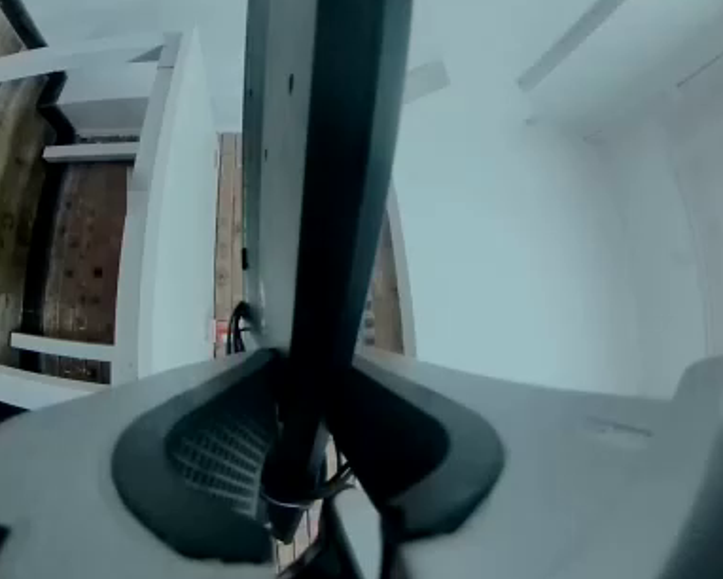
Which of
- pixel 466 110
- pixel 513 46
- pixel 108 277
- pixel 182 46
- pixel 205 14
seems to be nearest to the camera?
pixel 182 46

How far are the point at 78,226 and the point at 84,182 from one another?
186 millimetres

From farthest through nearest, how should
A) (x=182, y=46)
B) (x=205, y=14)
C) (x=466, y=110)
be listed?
(x=466, y=110) → (x=205, y=14) → (x=182, y=46)

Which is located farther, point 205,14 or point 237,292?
point 237,292

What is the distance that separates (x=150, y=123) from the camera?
0.368 meters

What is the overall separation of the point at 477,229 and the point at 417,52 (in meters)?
0.802

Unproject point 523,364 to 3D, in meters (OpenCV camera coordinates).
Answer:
(0.786, 0.382, 1.396)

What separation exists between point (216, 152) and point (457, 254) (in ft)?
3.563

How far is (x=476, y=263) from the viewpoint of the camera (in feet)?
4.174

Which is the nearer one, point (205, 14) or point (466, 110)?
point (205, 14)

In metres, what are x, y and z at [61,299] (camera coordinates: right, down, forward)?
(-1.069, 0.114, 0.707)

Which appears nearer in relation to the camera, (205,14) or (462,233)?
(205,14)

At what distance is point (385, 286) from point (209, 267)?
70.1cm

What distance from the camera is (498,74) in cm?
107.7

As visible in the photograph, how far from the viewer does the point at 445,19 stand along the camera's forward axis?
756 millimetres

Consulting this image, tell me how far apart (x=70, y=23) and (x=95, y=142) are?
0.521m

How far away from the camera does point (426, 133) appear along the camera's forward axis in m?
1.195

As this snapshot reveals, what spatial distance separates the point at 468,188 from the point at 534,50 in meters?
0.712

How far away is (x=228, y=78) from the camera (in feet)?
2.502

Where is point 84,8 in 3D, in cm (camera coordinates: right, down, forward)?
(-78.5, -79.6, 30.8)

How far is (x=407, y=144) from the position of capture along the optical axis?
3.765 feet

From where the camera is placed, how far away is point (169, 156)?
37.4 cm

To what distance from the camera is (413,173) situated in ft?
3.764
